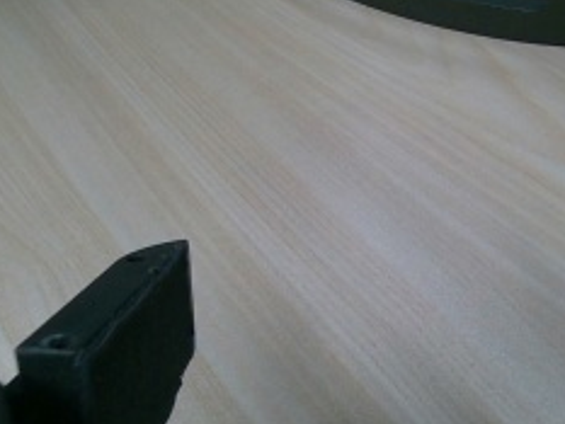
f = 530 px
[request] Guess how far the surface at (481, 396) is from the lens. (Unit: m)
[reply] Roughly 0.131 m
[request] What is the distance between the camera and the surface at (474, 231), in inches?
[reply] Roughly 6.2 in
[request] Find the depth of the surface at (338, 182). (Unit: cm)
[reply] Roughly 17.6 cm
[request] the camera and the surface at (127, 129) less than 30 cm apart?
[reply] Yes
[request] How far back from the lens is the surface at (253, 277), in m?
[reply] Roughly 0.161 m
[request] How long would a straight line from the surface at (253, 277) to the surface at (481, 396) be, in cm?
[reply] Roughly 7.3 cm
